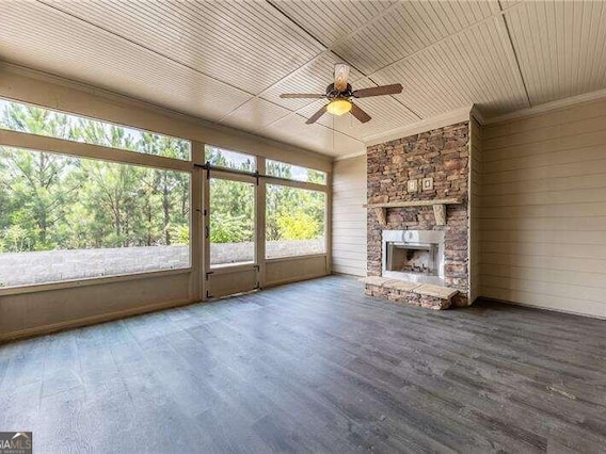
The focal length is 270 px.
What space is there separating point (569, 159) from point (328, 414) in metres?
4.82

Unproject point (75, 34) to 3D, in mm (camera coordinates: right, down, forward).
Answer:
(-2216, -1877, 2667)

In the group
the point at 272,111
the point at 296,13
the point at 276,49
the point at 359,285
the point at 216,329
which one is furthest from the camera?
the point at 359,285

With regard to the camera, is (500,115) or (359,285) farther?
(359,285)

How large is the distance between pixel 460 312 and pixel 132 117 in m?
5.60

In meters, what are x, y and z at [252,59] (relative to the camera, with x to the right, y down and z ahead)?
(-0.56, -1.88, 3.02)

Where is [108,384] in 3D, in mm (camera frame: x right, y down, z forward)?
(-1615, 1308, 2270)

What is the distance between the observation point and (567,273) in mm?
3897

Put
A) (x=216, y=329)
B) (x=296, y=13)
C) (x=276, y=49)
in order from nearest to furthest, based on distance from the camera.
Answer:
(x=296, y=13), (x=276, y=49), (x=216, y=329)

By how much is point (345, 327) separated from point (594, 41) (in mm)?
4015

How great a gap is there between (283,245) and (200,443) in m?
4.54

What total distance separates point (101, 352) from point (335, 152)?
5747 millimetres

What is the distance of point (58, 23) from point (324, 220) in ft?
18.3

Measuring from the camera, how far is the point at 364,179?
6452mm

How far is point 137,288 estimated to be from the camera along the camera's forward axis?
4.05 m

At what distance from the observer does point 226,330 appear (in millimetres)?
3398

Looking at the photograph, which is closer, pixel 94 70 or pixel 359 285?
pixel 94 70

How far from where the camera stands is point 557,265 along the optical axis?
3.97m

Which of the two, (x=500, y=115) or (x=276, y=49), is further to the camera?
(x=500, y=115)

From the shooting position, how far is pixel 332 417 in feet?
6.05

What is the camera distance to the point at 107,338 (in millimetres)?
3178

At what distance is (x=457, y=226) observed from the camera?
4341 millimetres

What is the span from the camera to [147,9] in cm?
235
